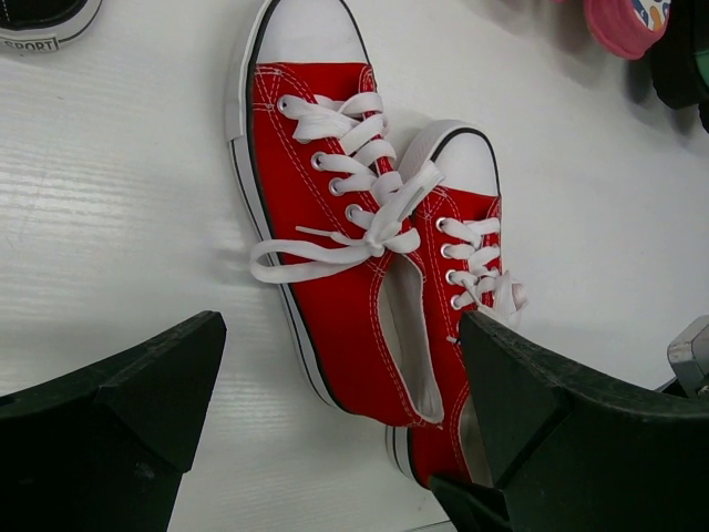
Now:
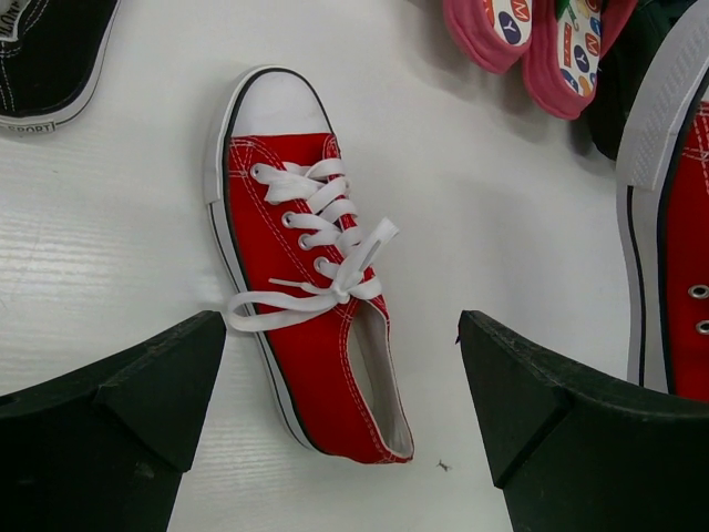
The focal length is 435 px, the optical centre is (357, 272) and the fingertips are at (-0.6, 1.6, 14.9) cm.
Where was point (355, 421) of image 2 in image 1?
[383, 383]
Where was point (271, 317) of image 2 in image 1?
[297, 268]
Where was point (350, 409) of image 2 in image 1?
[379, 369]
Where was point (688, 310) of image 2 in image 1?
out of view
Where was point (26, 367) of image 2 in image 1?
[37, 312]
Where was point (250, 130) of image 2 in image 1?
[278, 55]
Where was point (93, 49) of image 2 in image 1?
out of view
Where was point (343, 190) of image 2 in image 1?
[381, 129]
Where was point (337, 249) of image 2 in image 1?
[372, 197]
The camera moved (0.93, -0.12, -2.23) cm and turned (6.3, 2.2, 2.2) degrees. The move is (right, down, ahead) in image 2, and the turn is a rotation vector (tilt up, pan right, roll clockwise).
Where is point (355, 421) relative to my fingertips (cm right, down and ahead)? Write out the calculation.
Match in image 1: (383, 383)
Lens distortion: small
Corrected for the turn = (383, 383) rotated by (-6.3, -2.2, -2.2) degrees = (372, 435)
Shift in x = 372 - 355 = 17 px
Pixels from centre = 372 - 357 = 15 px
Depth = (focal length × move right - pixels from centre × move ahead) / shift = (435 × 0.93 - 15 × (-2.23)) / 17 = (404.55 - (-33.45)) / 17 = 438 / 17 = 25.8 cm
Right of the camera = (x - centre x) × depth / focal length = (355 - 357) × 25.8 / 435 = -0.1 cm
Down from the camera = (y - centre y) × depth / focal length = (421 - 272) × 25.8 / 435 = 8.8 cm
Offset = (right, down, depth) - fingertips = (-0.1, 8.8, 25.8) - (-0.6, 1.6, 14.9) = (0.5, 7.2, 10.9) cm
Would the fingertips close on that exact spot? no
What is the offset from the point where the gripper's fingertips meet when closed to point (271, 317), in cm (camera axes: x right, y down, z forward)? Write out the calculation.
Match in image 1: (297, 268)
Lens distortion: small
Corrected for the turn = (297, 268) rotated by (-6.3, -2.2, -2.2) degrees = (280, 319)
Shift in x = 280 - 271 = 9 px, too small to triangulate
Depth by eye ≈ 24.8 cm
Right of the camera = (x - centre x) × depth / focal length = (271 - 357) × 24.8 / 435 = -4.9 cm
Down from the camera = (y - centre y) × depth / focal length = (317 - 272) × 24.8 / 435 = 2.6 cm
Offset = (right, down, depth) - fingertips = (-4.9, 2.6, 24.8) - (-0.6, 1.6, 14.9) = (-4.3, 1.0, 9.9) cm
Would the fingertips close on that exact spot? no
